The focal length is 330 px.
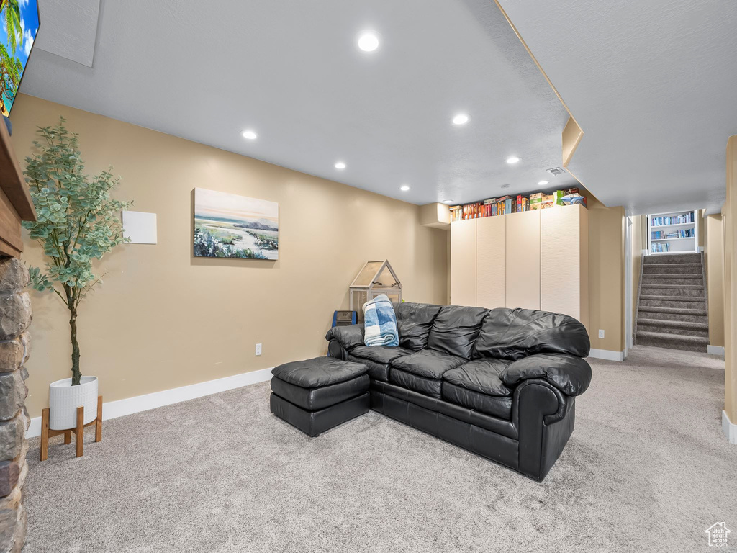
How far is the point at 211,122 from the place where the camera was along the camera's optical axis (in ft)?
9.02

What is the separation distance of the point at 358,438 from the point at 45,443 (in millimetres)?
1950

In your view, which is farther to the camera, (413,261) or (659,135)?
(413,261)

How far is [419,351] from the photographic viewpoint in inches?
120

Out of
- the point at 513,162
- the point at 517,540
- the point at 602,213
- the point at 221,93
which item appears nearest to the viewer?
the point at 517,540

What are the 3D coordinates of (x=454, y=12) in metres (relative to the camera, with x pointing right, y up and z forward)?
(0.41, 1.25, 1.56)

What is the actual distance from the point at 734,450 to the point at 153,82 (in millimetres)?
4608

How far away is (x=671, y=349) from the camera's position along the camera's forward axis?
211 inches

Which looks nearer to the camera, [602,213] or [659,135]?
[659,135]

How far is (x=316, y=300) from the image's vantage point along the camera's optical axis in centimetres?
414

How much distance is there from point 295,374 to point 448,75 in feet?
7.45

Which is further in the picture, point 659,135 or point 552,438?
point 659,135

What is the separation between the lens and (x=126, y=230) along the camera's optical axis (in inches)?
107

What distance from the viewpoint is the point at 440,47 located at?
71.0 inches

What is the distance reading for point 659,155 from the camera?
8.84 ft

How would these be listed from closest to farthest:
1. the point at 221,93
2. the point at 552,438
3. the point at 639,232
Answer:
the point at 552,438 < the point at 221,93 < the point at 639,232

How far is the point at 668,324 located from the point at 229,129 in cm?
733

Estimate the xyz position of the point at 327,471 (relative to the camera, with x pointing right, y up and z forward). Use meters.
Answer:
(-0.24, -1.13, 1.91)

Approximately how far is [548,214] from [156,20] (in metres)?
4.63

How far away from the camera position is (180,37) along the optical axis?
5.79 ft

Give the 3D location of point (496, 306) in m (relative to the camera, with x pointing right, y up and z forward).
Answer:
(1.99, -0.46, 5.10)

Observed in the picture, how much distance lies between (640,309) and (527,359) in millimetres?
5727

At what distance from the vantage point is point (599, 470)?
194cm
